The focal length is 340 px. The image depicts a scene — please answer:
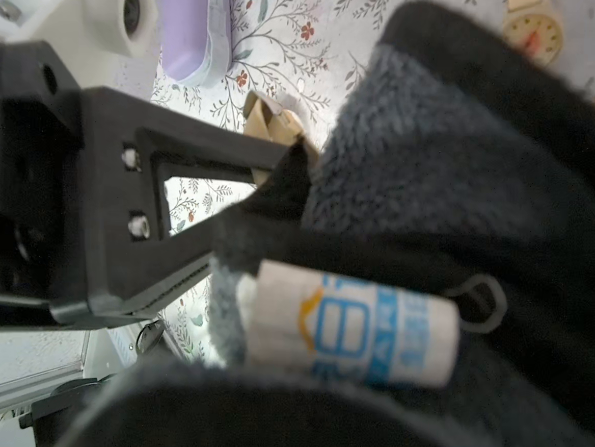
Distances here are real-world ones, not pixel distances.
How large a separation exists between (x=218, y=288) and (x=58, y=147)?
6.6 centimetres

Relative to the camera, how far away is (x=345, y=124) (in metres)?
0.064

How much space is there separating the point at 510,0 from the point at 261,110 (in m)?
0.142

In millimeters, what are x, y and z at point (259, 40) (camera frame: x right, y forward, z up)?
(-38, 332, 170)

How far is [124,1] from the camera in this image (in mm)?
138

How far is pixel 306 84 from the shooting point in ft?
0.963

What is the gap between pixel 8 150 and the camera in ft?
0.244

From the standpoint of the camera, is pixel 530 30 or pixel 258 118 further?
pixel 530 30

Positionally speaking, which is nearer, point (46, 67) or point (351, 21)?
point (46, 67)

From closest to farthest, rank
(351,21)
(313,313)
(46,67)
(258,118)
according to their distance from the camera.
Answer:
(313,313), (46,67), (258,118), (351,21)

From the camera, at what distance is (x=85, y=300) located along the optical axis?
0.285 ft

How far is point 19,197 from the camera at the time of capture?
76 mm

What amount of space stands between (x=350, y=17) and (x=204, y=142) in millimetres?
207

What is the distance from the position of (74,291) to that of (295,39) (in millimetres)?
278

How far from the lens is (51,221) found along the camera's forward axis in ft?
0.283

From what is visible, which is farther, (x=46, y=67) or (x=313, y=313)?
(x=46, y=67)

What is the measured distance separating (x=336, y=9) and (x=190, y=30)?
15.2 cm

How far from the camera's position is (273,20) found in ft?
1.043

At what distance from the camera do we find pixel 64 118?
8.8 centimetres

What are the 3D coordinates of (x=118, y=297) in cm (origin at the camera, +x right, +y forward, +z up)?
(-4.6, 8.9, -1.7)

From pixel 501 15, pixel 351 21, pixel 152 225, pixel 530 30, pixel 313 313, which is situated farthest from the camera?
pixel 351 21

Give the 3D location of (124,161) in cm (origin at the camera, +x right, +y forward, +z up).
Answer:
(-5.1, 10.1, 1.7)
